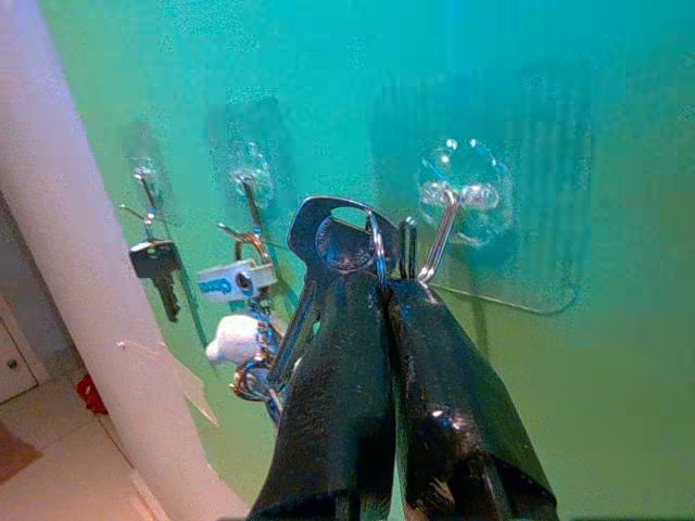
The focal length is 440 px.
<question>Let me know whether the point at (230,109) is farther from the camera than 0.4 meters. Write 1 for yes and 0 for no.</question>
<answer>0</answer>
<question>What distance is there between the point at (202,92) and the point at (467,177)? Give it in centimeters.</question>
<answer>About 11.7 centimeters</answer>
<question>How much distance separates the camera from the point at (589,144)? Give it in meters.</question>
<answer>About 0.084 meters</answer>
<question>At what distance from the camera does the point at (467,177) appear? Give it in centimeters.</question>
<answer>About 10.6 centimeters</answer>
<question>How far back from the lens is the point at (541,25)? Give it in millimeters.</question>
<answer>About 83 millimeters</answer>
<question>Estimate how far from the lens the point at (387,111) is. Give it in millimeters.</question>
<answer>About 114 millimeters</answer>
